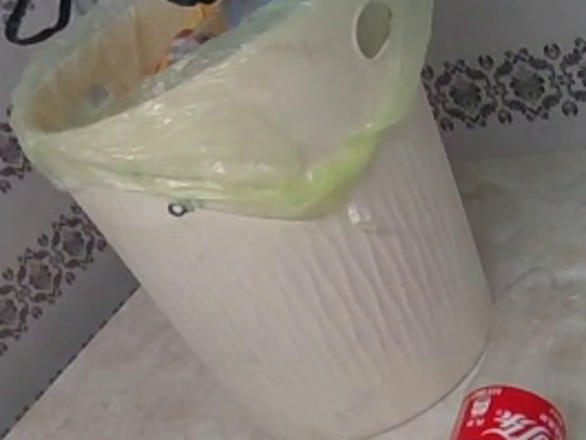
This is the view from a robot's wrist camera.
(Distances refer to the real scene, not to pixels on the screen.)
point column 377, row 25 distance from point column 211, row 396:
367 millimetres.
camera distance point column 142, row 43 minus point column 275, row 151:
207 millimetres.
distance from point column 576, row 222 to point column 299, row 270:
293 millimetres.
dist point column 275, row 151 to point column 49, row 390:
509 millimetres.
